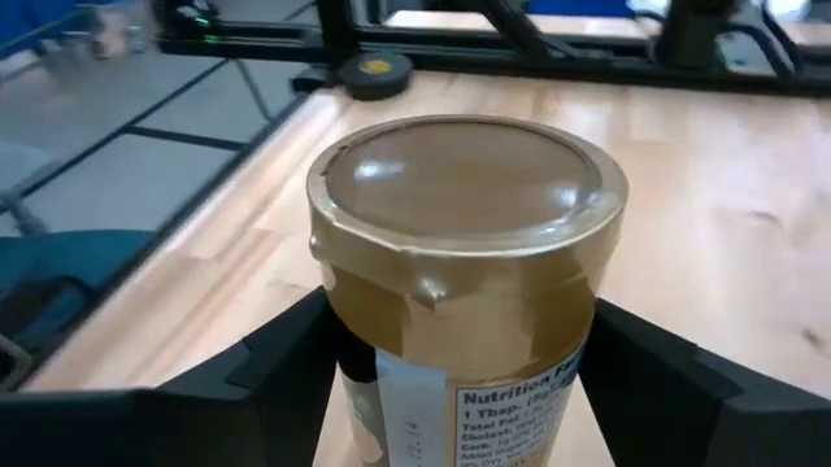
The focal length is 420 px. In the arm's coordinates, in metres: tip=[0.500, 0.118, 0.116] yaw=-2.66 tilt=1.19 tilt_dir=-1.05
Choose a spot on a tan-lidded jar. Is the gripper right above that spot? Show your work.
Tan-lidded jar: pixel (469, 203)
Where the gripper would land: (457, 307)
Gap right in the image ≈ 0.002 m
Gap up in the image ≈ -0.010 m (measured in the arm's xy plane; from this camera angle, the point appears above the landing spot)
Image right, in the arm's axes = (cos(yaw), sin(yaw)) = (cos(-2.66), sin(-2.66)) = (-0.886, -0.463)
Image up, in the arm's axes = (-sin(yaw), cos(yaw)) = (0.463, -0.886)
Move = gap right × image right + gap up × image up = 0.002 × (-0.886, -0.463) + (-0.010) × (0.463, -0.886) = (-0.006, 0.008) m
Target = tip + move = (0.500, 0.118) + (-0.006, 0.008) = (0.494, 0.126) m
Length of the move = √((-0.006)² + 0.008²) = 0.010 m
Lined up (within 0.02 m)? 0.010 < 0.02, so yes
